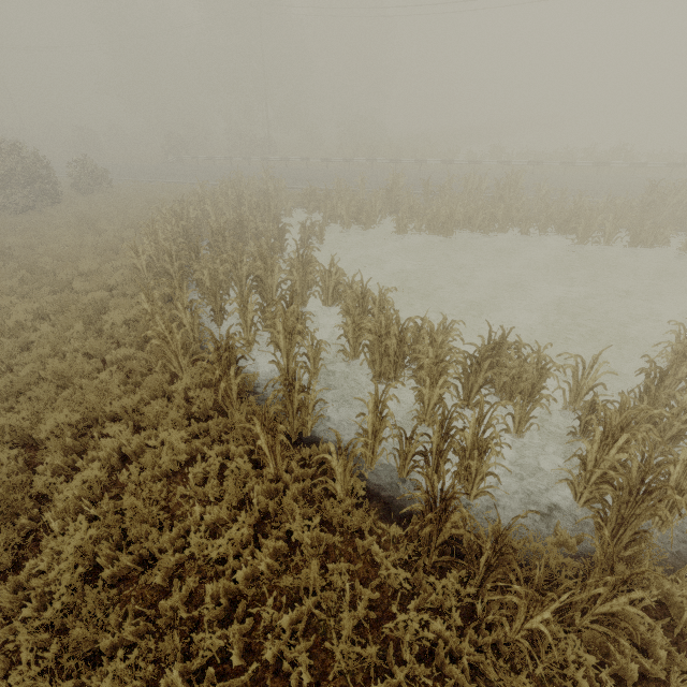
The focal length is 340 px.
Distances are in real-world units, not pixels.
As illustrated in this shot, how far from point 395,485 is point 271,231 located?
12.0 meters

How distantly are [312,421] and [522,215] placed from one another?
583 inches

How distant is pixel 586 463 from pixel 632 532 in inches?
38.0

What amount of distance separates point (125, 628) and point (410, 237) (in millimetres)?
16655

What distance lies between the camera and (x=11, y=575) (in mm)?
4273

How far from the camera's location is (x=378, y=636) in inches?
156

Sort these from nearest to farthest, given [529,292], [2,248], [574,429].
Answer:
[574,429]
[529,292]
[2,248]

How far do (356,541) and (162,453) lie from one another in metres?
3.53

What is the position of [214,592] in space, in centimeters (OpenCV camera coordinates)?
(-157, 302, 417)

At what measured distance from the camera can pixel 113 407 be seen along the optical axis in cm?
649

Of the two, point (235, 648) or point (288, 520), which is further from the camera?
point (288, 520)

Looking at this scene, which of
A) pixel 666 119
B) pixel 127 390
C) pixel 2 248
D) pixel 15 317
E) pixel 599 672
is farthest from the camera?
pixel 666 119

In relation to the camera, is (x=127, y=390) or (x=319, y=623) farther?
(x=127, y=390)

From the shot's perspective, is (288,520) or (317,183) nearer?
(288,520)

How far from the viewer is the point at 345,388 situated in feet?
25.6

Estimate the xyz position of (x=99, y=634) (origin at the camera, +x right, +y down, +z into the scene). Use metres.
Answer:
(-2.67, 3.18, 3.75)

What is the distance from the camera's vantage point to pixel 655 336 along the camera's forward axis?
9.52 m

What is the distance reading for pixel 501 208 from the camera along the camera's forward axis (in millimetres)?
14672

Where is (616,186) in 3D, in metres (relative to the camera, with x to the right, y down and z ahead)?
(15.76, -9.07, 19.81)
